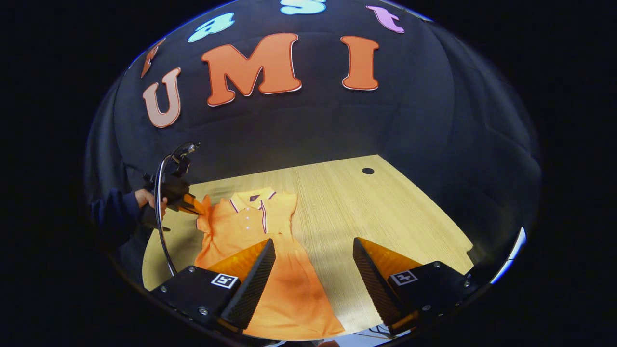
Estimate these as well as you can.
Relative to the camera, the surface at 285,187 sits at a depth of 21.8in.
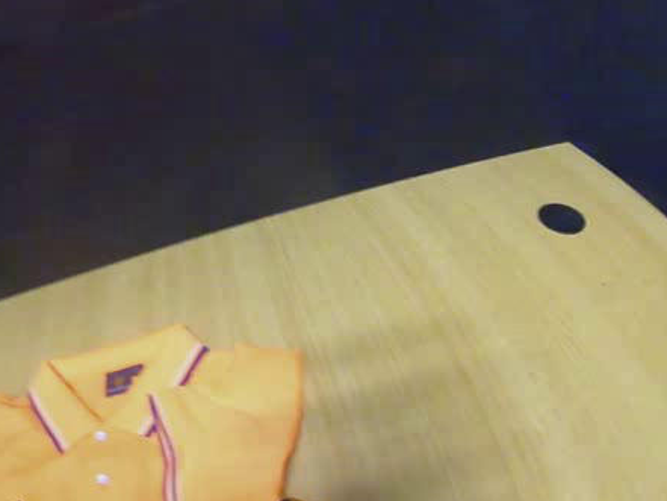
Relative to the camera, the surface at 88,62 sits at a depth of 13.6in.
